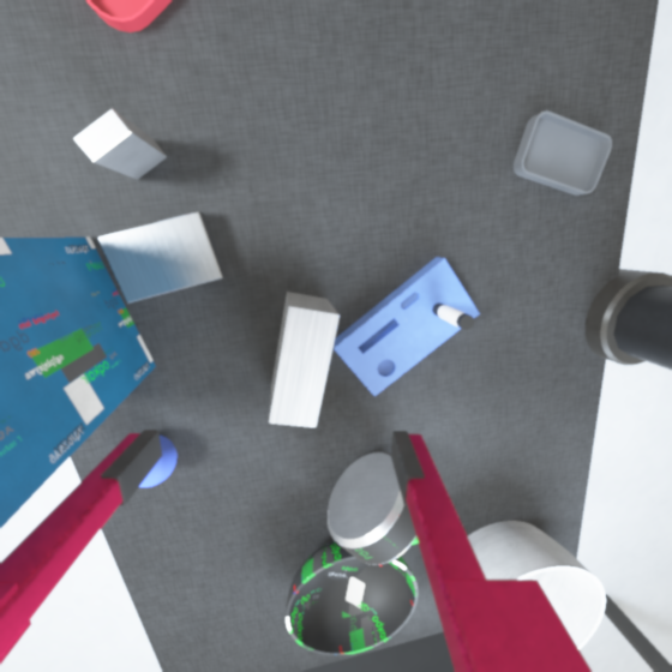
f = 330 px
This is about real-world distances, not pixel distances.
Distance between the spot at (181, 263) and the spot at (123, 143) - 7.5 cm
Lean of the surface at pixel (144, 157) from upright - 0°
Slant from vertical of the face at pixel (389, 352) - 90°
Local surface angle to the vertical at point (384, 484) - 0°
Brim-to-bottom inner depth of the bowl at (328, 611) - 4.7 cm
